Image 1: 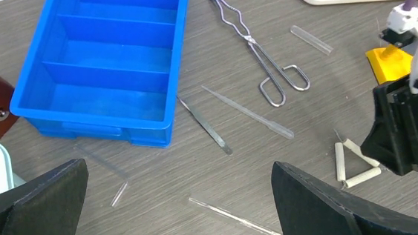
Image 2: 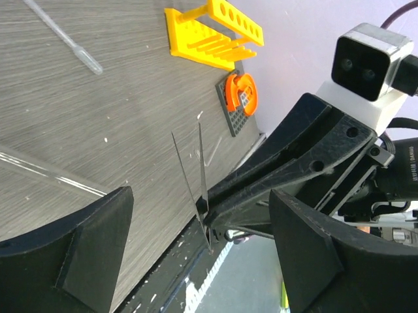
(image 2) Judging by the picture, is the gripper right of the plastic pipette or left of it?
right
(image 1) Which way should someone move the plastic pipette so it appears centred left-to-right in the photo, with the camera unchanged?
left
